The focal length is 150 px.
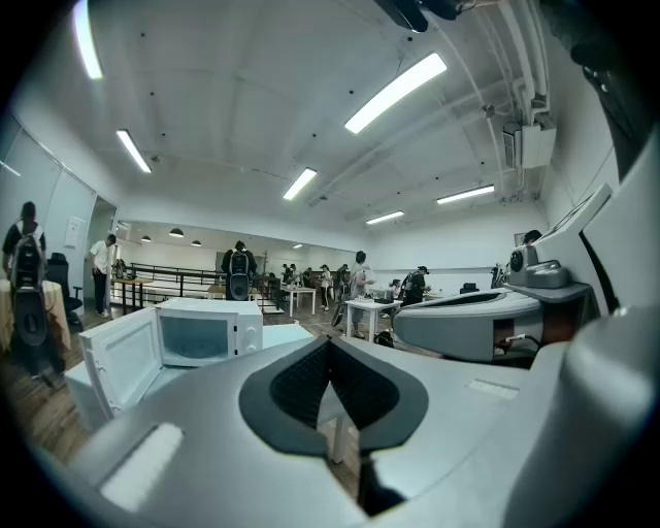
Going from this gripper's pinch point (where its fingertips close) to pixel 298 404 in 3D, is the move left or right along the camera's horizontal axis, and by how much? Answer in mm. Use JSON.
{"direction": "left", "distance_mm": 24}

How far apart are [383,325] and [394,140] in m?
3.72

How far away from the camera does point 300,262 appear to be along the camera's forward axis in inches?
206.17

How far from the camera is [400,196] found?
367.2 cm

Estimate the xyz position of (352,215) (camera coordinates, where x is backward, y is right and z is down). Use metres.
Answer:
(-5.079, 0.772, -1.562)

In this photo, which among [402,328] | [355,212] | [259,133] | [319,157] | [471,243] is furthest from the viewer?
[355,212]

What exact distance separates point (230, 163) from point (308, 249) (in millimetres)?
3478

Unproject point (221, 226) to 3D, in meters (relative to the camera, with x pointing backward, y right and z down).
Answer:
(-3.303, -2.635, -0.853)

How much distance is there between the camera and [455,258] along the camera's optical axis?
11.689ft

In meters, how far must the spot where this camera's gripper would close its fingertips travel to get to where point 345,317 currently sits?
2.82

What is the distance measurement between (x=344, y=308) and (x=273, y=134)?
345.3 centimetres

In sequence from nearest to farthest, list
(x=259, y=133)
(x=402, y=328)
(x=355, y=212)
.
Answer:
(x=402, y=328) < (x=259, y=133) < (x=355, y=212)

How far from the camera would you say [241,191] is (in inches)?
137.06

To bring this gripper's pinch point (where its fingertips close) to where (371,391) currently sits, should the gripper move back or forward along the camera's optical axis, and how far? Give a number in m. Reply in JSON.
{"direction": "back", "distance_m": 0.052}

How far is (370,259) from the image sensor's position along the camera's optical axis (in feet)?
18.74

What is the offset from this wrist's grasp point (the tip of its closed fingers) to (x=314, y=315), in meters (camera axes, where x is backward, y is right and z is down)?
(-3.854, -0.410, 1.372)

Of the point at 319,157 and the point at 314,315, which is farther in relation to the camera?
the point at 314,315

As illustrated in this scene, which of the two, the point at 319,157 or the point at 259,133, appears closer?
the point at 259,133

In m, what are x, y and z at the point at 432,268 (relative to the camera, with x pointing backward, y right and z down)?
(-4.015, 2.993, 0.215)

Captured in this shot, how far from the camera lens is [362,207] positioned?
4.54 m

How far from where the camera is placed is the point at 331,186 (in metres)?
3.64

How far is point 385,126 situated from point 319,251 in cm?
406.9

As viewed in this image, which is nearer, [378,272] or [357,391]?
[357,391]

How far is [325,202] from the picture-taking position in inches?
174.76

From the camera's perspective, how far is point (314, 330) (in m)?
2.90

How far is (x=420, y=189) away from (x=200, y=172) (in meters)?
5.37

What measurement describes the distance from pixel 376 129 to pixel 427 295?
13.276ft
